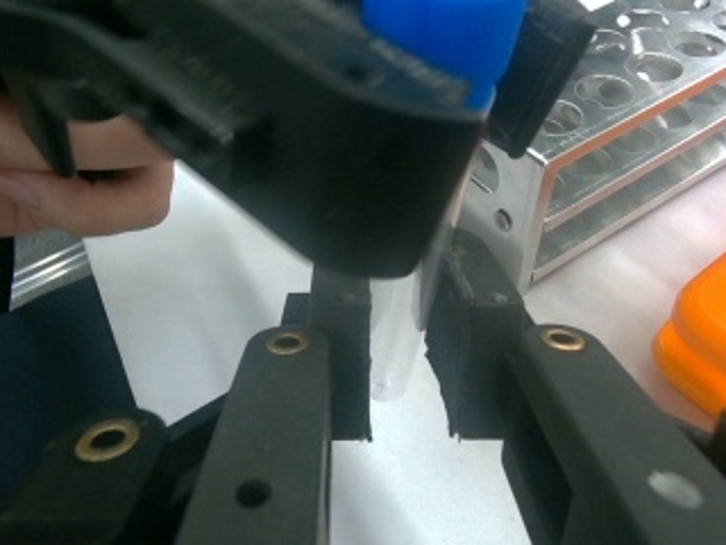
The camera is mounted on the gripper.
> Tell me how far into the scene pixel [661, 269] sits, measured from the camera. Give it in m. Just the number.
0.208
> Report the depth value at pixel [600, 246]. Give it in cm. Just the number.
21.7
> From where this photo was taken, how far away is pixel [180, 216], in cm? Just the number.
26.4
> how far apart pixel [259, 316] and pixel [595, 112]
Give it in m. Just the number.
0.152
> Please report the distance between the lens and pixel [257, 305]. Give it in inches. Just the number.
8.7
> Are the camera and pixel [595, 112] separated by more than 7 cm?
Yep.
